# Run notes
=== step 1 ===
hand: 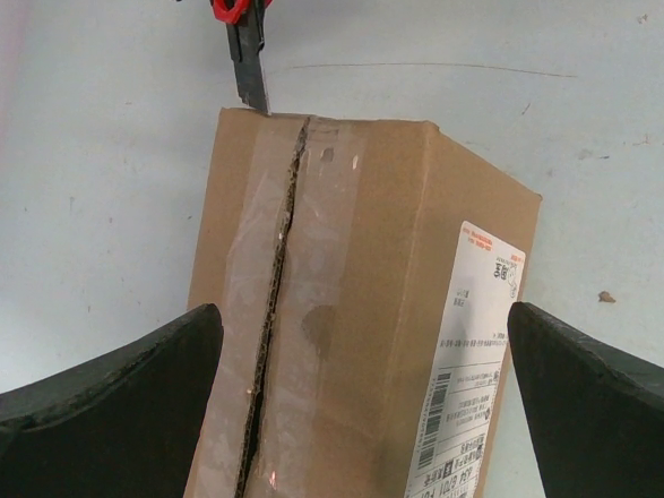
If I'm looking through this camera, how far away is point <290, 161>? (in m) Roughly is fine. Looks like 0.17 m.
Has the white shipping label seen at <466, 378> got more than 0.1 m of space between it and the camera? Yes
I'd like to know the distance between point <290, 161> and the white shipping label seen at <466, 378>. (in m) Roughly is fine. Roughly 0.11 m in a straight line.
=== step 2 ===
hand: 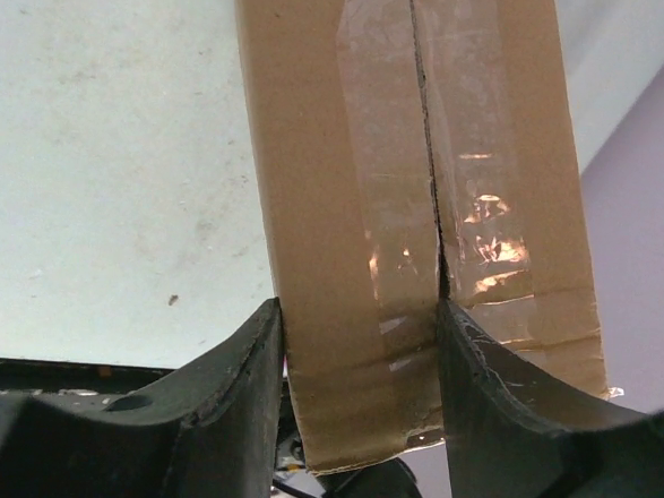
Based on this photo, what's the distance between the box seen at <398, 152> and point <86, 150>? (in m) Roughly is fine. About 0.16 m apart.
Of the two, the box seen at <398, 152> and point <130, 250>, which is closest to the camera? The box seen at <398, 152> is in front.
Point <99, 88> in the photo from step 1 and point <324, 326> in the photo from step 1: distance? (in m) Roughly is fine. approx 0.43 m
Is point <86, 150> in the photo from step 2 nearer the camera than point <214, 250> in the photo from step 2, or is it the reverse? Going with point <86, 150> in the photo from step 2.
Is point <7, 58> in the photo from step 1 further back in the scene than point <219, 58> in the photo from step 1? Yes
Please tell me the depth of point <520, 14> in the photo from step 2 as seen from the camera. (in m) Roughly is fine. 0.14 m, roughly.
